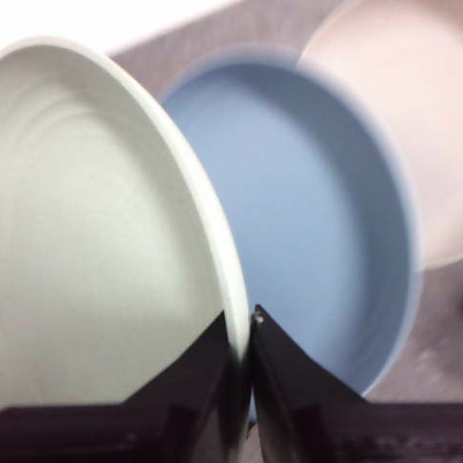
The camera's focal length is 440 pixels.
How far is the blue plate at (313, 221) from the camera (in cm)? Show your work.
Real size ≈ 17.2 cm
Edges: (242, 55), (381, 374)
Size in pixels = √((381 − 242)² + (374 − 55)²) = 348 px
Depth = focal length × real size / size in pixels = 440 × 17.2 / 348 = 21.7 cm
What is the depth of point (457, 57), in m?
0.32
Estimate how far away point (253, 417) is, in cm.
21.5
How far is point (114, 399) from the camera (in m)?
0.18
